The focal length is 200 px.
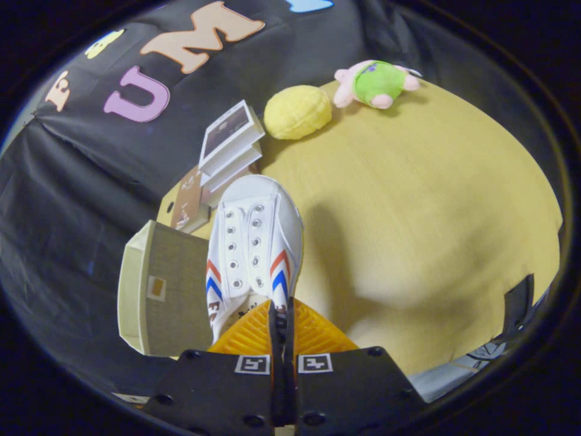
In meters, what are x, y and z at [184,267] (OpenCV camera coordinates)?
(-0.185, 0.097, 0.301)

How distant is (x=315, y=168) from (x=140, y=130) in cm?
83.2

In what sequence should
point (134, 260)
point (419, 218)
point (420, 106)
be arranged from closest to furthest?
1. point (419, 218)
2. point (420, 106)
3. point (134, 260)

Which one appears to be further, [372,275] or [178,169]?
[178,169]

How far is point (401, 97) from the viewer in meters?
0.314

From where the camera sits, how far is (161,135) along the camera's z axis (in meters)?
0.680

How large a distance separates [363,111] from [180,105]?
68.8cm

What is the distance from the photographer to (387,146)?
0.982ft

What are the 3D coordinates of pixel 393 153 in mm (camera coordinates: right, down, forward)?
(174, -126, 289)

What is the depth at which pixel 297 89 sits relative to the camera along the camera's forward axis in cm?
35.6

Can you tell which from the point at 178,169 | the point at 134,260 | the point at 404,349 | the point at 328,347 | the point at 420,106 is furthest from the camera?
the point at 178,169

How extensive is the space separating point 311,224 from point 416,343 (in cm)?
26.1

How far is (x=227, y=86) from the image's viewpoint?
0.557 metres

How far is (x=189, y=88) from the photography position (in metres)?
0.520

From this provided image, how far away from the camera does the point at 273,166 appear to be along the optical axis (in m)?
0.432

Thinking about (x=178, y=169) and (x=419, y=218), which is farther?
(x=178, y=169)

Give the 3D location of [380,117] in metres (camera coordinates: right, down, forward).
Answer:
(0.185, -0.237, 0.327)

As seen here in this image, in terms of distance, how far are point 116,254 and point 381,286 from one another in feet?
3.516

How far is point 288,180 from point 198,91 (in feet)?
1.985

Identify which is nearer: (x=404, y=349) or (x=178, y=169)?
(x=404, y=349)

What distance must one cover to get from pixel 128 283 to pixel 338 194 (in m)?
0.508

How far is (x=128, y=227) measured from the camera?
777mm

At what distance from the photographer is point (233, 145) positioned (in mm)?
381
